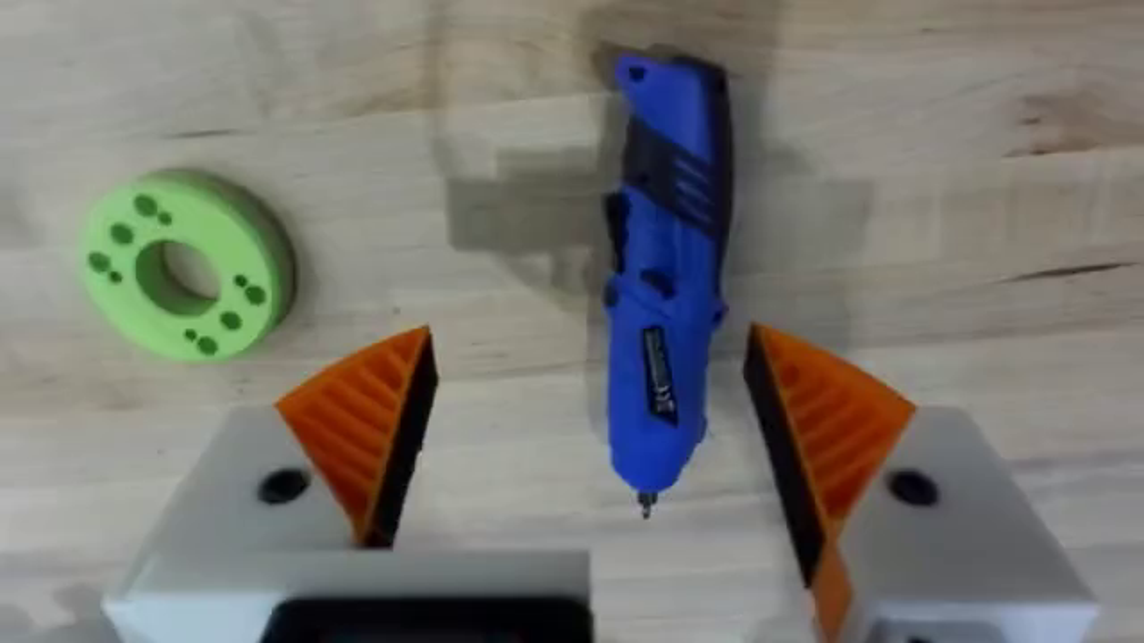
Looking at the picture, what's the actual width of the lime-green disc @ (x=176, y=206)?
I'd estimate 90 millimetres.
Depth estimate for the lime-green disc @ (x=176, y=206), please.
Estimated at 282 millimetres.
